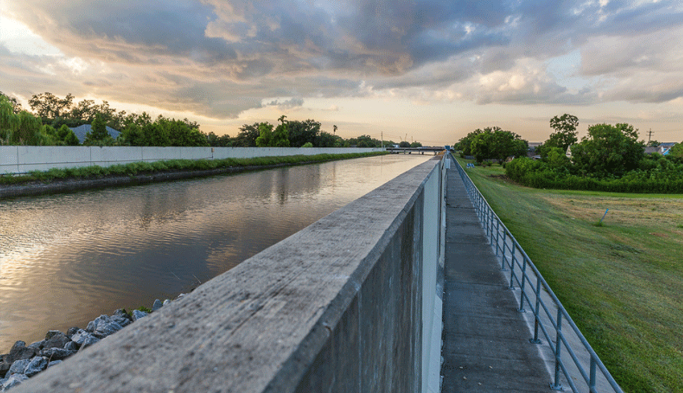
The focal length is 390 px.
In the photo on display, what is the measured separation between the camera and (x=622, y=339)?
8562mm

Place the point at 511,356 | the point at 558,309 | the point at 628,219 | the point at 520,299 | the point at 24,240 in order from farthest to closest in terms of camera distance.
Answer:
the point at 628,219, the point at 24,240, the point at 520,299, the point at 511,356, the point at 558,309

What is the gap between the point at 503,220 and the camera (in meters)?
20.7

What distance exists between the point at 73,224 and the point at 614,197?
46113 mm

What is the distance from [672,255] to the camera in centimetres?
1700

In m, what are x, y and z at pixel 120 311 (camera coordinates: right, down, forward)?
(-4.32, 2.25, 7.62)

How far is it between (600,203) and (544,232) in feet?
67.4

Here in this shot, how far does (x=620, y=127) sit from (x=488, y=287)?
2473 inches

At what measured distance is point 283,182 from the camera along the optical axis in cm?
3291

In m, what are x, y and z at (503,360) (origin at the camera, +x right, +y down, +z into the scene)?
(2.55, 2.57, 6.10)

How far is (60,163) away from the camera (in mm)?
27297

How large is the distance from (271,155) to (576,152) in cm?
4544

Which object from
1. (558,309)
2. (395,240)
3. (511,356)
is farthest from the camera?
(511,356)

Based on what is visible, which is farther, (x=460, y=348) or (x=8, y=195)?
(x=8, y=195)

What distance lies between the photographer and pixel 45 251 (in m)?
12.2

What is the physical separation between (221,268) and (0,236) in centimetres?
874

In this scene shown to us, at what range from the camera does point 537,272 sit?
6.38 metres

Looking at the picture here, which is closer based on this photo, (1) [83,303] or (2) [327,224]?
(2) [327,224]

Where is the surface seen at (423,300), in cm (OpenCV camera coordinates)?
(74, 94, 353)

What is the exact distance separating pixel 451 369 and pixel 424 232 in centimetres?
325

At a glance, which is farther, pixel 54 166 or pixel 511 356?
pixel 54 166

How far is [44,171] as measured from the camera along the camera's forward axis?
25.0m

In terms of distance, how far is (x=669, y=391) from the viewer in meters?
6.77
